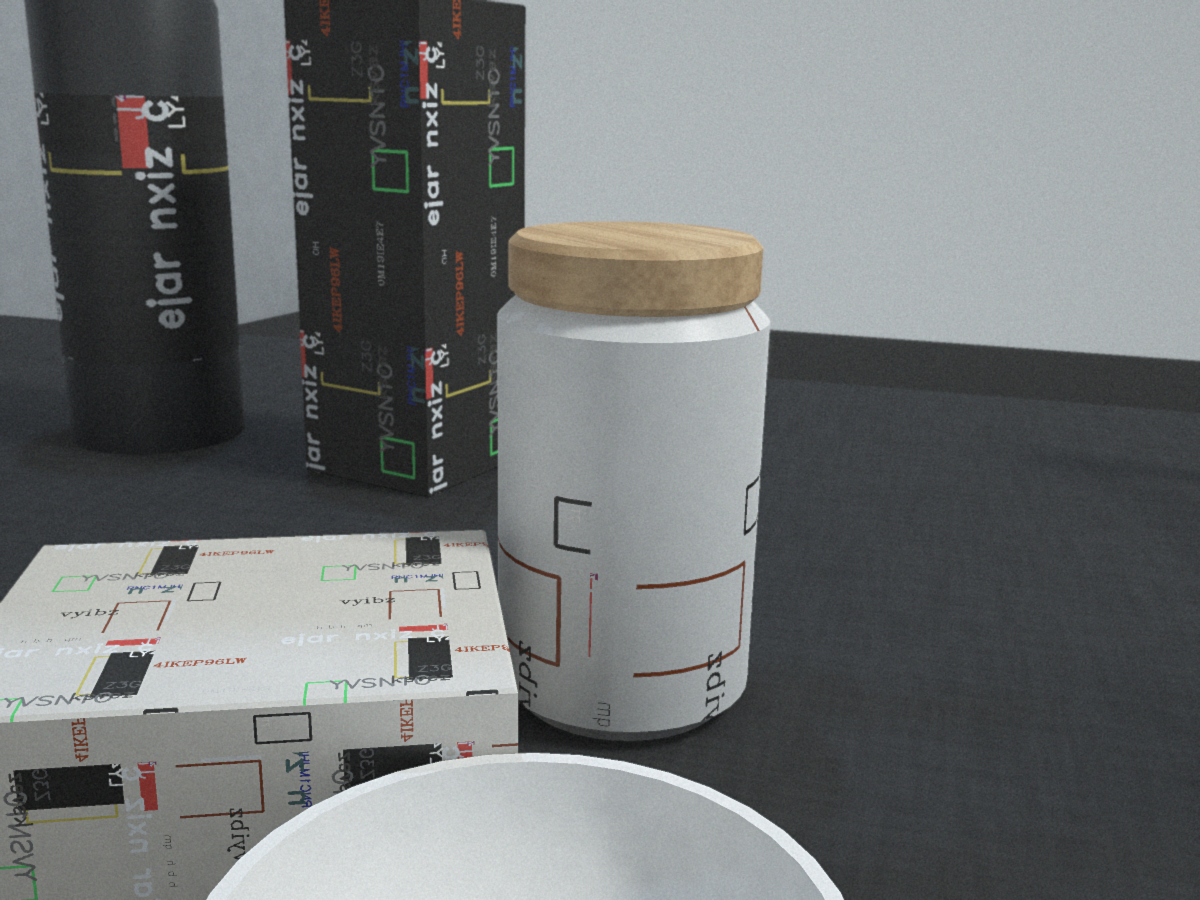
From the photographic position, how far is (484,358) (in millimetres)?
496

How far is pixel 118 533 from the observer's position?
0.434 m

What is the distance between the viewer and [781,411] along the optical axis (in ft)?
2.036

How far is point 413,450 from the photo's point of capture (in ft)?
1.562

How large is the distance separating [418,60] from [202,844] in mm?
297

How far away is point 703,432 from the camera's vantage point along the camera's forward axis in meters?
0.279

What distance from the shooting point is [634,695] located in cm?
29.4

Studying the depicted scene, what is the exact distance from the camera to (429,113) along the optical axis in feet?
1.443

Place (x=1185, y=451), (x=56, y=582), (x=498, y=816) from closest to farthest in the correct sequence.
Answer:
(x=498, y=816) < (x=56, y=582) < (x=1185, y=451)

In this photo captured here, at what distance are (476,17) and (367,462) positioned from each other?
178 millimetres

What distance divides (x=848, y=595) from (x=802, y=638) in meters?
0.039

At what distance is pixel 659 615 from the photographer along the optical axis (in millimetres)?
289

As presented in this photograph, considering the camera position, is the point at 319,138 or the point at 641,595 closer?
the point at 641,595

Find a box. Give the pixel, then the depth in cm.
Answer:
(404, 230), 45.2 cm

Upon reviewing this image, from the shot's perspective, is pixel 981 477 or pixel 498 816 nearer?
pixel 498 816

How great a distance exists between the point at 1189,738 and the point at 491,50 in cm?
33.7

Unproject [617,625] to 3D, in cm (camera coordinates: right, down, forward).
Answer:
(0.4, 4.2, 28.9)

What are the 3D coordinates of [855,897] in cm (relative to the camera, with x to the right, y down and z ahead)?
(5.2, 9.2, 24.8)
